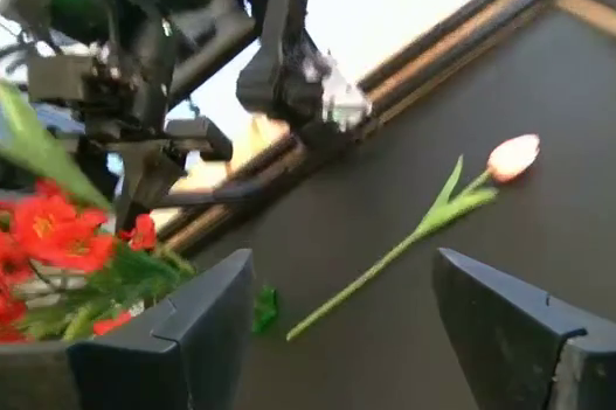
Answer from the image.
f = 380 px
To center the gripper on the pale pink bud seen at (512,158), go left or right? Right.
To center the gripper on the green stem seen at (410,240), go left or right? Right.
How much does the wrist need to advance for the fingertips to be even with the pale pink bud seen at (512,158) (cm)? 28.1 cm.
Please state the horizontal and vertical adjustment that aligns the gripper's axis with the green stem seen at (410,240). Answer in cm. Right 9.5 cm, down 13.5 cm.
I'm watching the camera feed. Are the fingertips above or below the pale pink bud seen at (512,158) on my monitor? Below.
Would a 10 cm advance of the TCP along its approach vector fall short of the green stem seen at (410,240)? Yep.
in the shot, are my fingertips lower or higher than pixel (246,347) Higher.
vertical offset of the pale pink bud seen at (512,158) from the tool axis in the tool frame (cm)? Down 4.0 cm.
